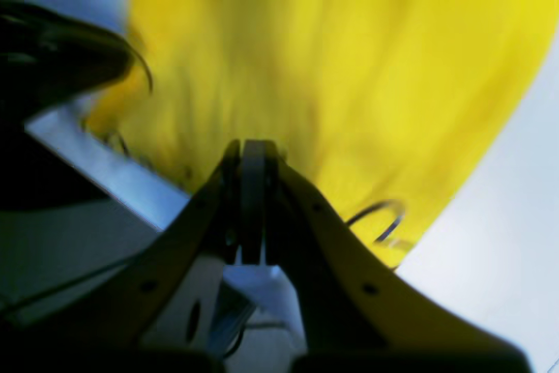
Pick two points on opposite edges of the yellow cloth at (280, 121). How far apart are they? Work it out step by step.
Actual size ≈ 27.0 cm
Edges: (87, 121), (506, 121)
Size in the image = 506 − 87 = 419 px
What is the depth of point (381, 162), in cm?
16.0
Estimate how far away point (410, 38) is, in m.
0.145
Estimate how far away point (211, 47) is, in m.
0.180
